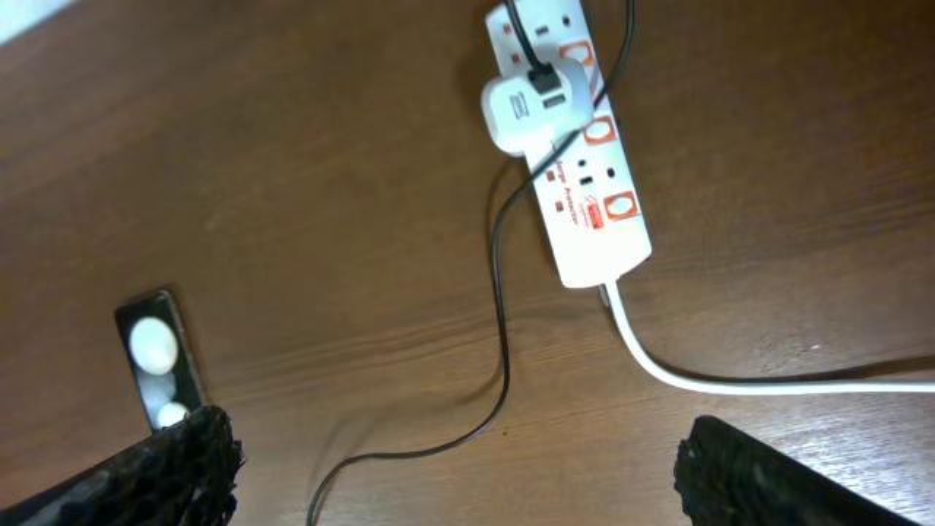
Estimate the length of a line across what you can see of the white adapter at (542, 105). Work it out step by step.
Actual size ≈ 6.7 cm
Edge pixels: (486, 124), (588, 90)
Apparent size = √((588 - 486)² + (124 - 90)²) = 108 px
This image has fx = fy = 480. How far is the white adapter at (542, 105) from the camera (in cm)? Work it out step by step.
Depth = focal length · actual size / apparent size = 480 · 6.7 / 108 = 29.8 cm
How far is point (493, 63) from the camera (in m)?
0.36
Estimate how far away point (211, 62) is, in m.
0.43
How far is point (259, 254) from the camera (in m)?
0.43
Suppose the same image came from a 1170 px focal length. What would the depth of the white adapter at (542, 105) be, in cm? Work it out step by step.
Depth = focal length · actual size / apparent size = 1170 · 6.7 / 108 = 72.6 cm
